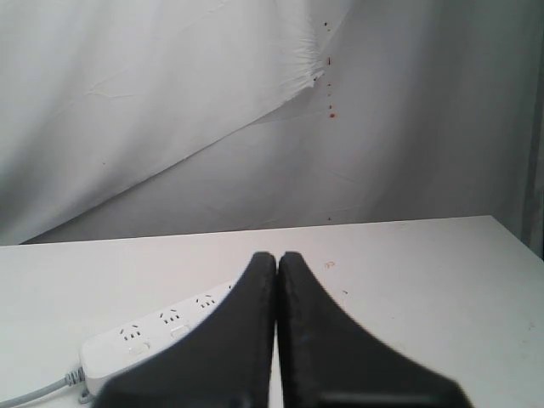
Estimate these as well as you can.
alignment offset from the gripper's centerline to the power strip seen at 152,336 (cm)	11.8 left, then 21.6 down
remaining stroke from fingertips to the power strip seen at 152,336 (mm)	245
